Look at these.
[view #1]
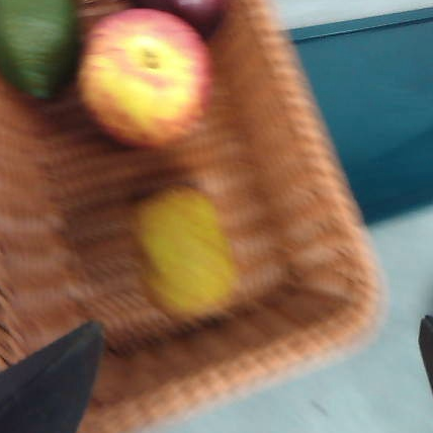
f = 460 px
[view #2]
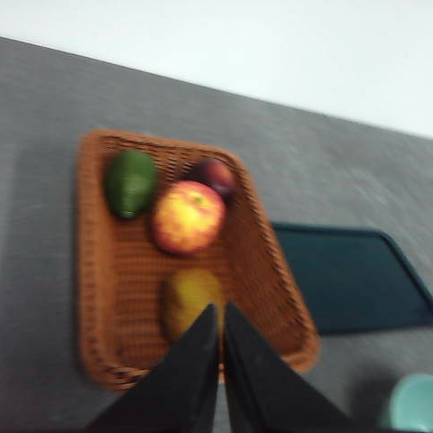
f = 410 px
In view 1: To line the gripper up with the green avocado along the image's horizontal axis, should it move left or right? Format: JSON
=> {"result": "left"}
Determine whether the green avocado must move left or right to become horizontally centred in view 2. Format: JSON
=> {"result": "right"}
